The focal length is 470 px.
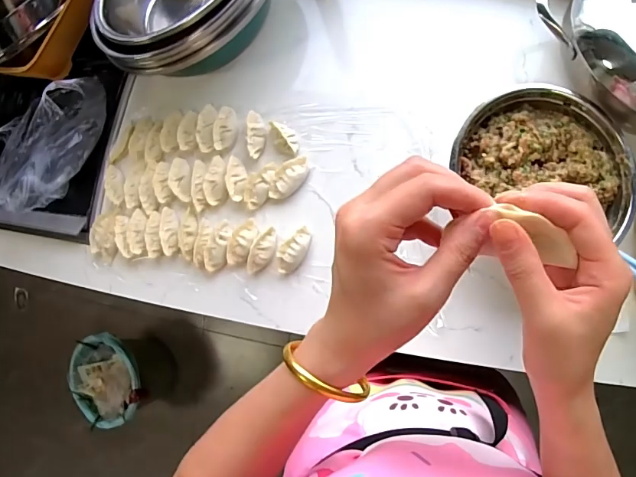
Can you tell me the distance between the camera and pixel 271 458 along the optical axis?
31.4 centimetres

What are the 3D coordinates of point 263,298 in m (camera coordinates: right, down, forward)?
(-0.075, 0.080, 0.632)

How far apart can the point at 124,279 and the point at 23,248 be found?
0.261 meters

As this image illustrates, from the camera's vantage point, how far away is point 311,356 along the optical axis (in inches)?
10.93

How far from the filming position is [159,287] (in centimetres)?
65.7

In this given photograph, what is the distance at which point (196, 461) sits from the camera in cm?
33.3

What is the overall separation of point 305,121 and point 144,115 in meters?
0.275

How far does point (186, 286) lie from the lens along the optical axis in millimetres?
649

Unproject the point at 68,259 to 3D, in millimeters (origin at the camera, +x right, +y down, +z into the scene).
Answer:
(-414, 23, 696)

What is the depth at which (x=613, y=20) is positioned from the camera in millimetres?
461

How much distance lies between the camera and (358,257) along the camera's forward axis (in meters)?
0.234

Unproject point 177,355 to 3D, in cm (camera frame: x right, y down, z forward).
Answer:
(-44.1, 34.2, 136.5)

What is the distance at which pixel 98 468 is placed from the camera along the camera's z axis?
1.535m

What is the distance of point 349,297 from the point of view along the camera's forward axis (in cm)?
24.8
